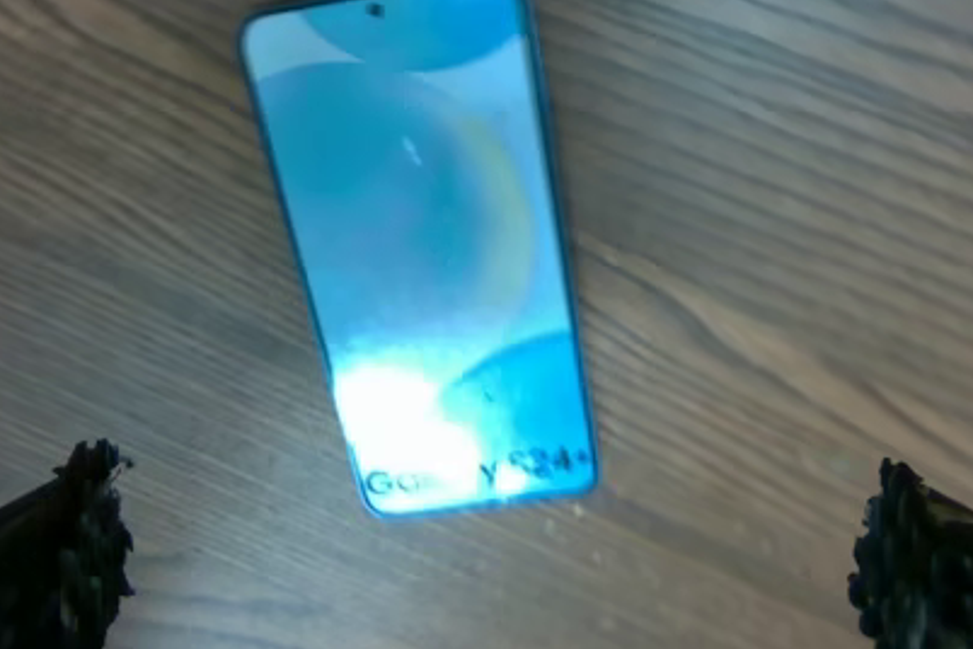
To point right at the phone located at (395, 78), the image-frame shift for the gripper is up.
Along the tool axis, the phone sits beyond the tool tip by 0.129 m.
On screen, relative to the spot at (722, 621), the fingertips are higher.
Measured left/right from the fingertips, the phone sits 0.027 m left.
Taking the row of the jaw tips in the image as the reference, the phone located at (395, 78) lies above it.
